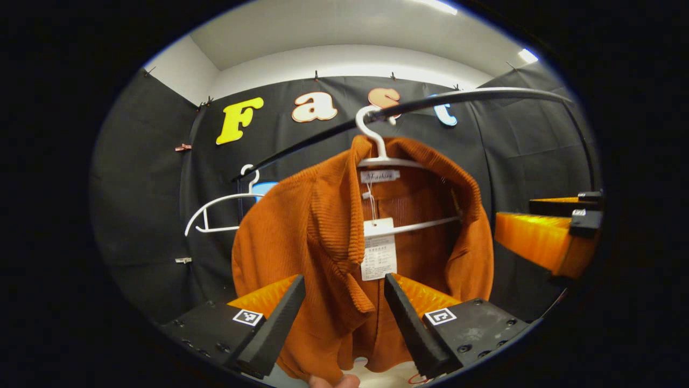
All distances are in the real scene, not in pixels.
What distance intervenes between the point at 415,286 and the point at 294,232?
0.13 meters

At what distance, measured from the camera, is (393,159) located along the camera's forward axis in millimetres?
208

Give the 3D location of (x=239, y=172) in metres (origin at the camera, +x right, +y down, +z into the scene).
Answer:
(-0.526, -0.146, 0.743)

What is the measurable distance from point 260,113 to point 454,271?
1.09 metres

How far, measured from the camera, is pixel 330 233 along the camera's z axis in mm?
161

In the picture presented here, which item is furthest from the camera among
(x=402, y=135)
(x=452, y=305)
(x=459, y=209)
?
(x=402, y=135)

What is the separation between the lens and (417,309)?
7.8 cm

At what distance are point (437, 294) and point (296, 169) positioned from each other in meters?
0.77

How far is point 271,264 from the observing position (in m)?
0.16

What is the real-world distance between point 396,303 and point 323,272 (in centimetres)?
9.4

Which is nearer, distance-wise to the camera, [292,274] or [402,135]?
[292,274]

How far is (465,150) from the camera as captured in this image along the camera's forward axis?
0.80 metres

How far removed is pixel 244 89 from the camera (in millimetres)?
864

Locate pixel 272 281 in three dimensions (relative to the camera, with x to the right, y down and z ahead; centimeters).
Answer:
(-8.0, 10.6, 15.9)

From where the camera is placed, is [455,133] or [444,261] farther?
[455,133]

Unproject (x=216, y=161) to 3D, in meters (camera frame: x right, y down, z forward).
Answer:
(-0.692, -0.221, 0.727)

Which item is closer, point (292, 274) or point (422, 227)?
point (292, 274)

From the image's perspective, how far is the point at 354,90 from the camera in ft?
2.72

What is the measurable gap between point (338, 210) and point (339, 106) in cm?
87.1

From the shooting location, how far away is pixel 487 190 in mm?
786

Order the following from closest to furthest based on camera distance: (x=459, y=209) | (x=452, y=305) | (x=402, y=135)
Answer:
(x=452, y=305) → (x=459, y=209) → (x=402, y=135)

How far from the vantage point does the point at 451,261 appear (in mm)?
176

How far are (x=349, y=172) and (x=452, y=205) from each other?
0.503 ft
